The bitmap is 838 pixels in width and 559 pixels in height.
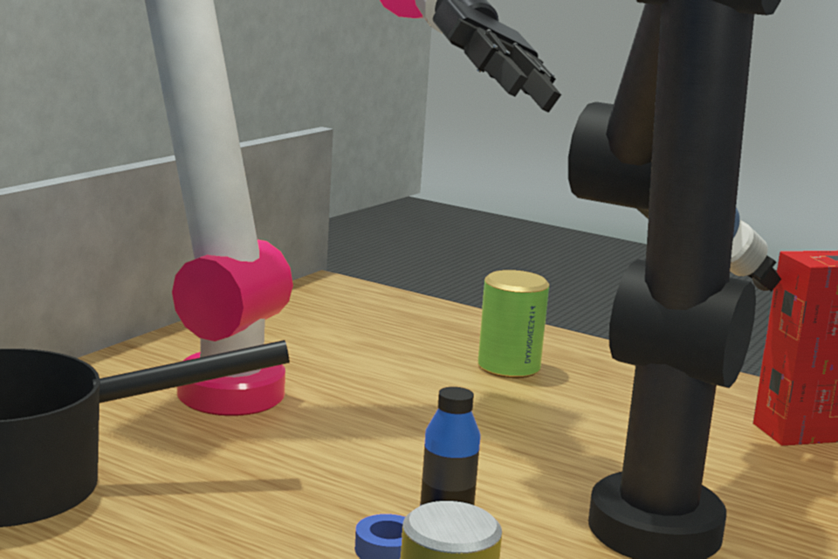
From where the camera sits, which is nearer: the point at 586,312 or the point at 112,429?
the point at 112,429

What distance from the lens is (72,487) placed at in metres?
1.042

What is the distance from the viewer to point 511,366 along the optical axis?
140.2cm

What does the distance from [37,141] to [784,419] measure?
3.498m

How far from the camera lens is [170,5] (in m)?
1.186

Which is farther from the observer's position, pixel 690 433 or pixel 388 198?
pixel 388 198

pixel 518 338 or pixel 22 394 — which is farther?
pixel 518 338

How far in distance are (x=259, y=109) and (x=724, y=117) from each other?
445.0cm

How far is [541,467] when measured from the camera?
1.187 m

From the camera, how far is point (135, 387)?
42.47 inches

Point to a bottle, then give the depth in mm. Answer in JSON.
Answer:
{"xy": [451, 450], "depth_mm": 1026}

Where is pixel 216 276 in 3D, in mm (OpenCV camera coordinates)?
(-201, -3, 1218)

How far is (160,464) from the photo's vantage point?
1.139m

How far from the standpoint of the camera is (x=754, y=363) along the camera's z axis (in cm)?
425.4

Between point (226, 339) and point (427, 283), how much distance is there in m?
3.664

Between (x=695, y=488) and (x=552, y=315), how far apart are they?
3593mm

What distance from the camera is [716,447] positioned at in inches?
49.65

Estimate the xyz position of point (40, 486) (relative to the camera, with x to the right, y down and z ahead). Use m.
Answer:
(-0.313, 0.171, 1.014)
